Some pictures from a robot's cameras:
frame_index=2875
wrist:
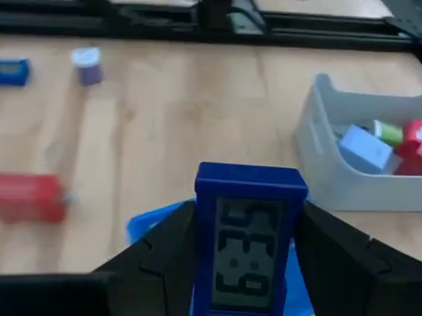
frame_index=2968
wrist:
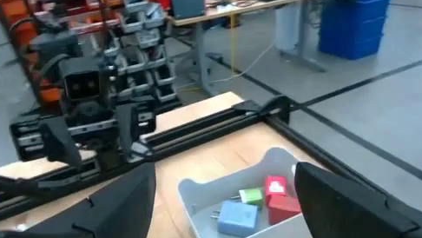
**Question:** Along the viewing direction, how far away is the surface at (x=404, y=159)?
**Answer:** 173.2 centimeters

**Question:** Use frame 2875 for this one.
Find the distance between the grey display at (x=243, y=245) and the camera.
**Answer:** 9.7 centimeters

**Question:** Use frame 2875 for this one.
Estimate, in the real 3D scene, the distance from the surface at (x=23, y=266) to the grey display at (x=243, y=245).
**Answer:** 24.3 centimeters

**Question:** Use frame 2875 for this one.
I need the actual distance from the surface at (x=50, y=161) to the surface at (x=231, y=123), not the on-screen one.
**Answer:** 21.1 centimeters

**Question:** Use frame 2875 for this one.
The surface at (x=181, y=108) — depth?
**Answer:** 38.6 centimeters

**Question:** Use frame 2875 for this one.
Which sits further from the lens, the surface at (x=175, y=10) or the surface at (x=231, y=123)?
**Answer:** the surface at (x=175, y=10)

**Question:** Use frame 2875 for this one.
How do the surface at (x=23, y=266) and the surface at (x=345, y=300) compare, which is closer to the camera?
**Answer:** the surface at (x=345, y=300)

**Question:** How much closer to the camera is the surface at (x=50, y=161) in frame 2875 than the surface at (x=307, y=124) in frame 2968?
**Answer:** 182.4 centimeters

